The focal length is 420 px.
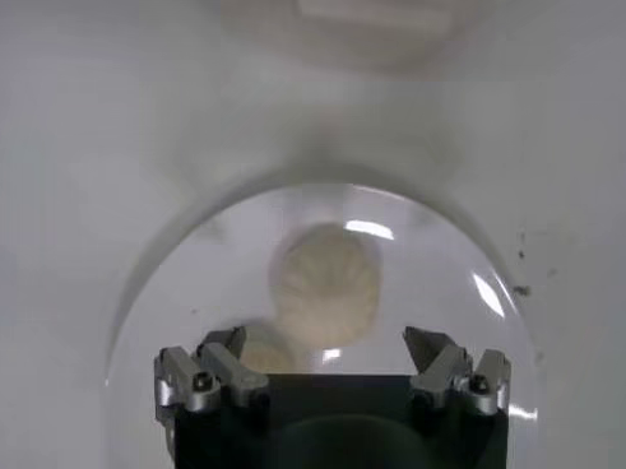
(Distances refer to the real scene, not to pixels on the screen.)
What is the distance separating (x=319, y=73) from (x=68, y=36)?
187 mm

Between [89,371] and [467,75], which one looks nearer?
[89,371]

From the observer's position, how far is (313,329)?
1.009ft

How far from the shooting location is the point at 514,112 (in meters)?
0.34

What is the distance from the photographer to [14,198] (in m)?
0.29

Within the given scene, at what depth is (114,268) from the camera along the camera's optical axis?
0.968 ft

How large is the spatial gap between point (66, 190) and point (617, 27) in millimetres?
471

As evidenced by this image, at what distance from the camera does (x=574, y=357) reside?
1.112ft

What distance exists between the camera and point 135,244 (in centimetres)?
29.8

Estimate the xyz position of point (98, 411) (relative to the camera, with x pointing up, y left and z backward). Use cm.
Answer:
(-12.3, 15.0, -28.7)

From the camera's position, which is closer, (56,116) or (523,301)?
(56,116)

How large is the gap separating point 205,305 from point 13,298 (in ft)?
0.44

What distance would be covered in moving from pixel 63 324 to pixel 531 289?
35.5cm

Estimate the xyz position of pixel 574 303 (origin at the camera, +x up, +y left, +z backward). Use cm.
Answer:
(-5.7, -21.4, -34.2)

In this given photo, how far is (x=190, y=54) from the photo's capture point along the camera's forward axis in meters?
0.31

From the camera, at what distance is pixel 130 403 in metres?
0.28

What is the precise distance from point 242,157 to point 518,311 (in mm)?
244

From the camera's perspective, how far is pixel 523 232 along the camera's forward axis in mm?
340

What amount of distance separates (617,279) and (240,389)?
348 millimetres

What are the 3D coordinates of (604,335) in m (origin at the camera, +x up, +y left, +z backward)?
(-0.083, -0.240, -0.344)
